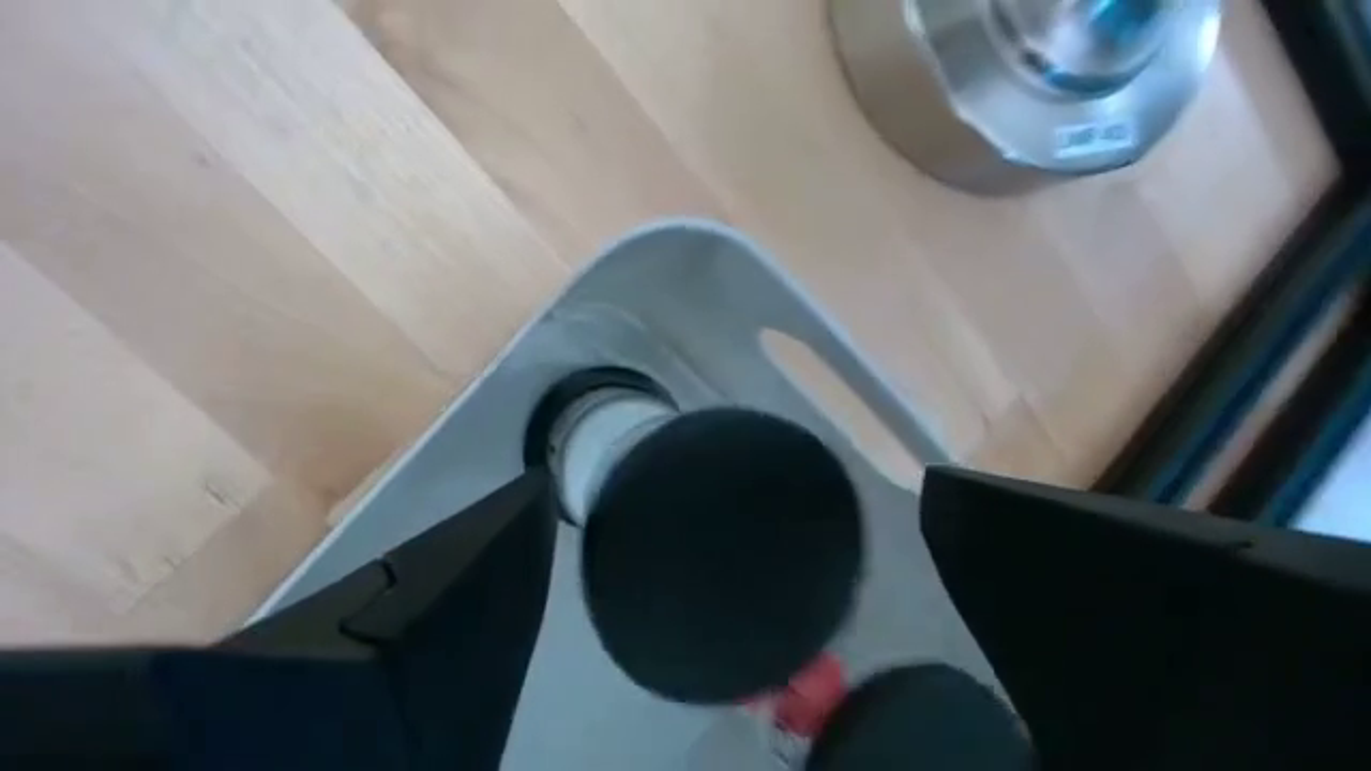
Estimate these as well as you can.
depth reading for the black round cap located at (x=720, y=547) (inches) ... 4
